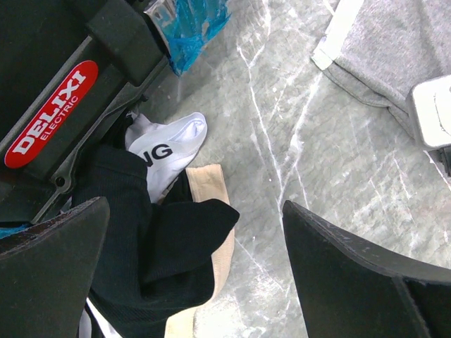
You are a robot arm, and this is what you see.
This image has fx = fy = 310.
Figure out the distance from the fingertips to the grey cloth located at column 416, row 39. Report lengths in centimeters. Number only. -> 32.4
